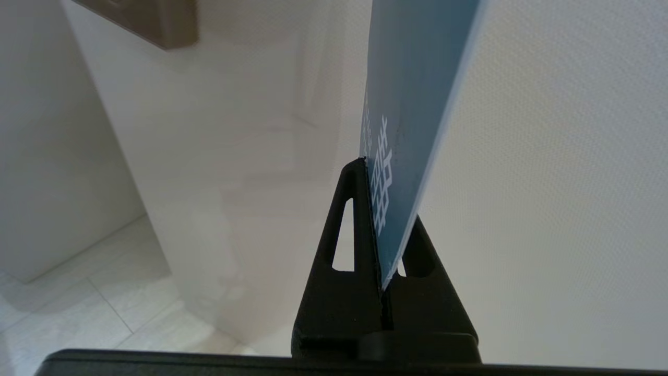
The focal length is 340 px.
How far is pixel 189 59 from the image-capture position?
0.193 m

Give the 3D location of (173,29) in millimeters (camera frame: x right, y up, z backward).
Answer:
(-82, 81, -170)

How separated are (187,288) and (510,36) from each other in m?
0.666

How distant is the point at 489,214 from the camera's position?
16.2 cm

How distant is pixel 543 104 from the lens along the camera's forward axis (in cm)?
12.0

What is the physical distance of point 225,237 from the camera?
14.05 inches

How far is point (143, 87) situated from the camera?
0.234 m

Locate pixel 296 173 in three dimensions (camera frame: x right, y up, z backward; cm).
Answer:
(-2.5, 1.0, -22.2)

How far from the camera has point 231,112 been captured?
8.18 inches

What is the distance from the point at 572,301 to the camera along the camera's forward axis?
0.582 feet

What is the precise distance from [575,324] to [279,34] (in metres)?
0.226

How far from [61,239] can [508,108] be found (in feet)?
3.326

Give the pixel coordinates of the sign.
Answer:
(412,105)

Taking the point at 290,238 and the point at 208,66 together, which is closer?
the point at 208,66

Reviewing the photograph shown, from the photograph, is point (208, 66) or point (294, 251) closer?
point (208, 66)

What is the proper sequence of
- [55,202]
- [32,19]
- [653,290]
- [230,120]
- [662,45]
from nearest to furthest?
1. [662,45]
2. [653,290]
3. [230,120]
4. [32,19]
5. [55,202]

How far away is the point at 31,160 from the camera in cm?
61.8

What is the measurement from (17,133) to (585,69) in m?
0.775
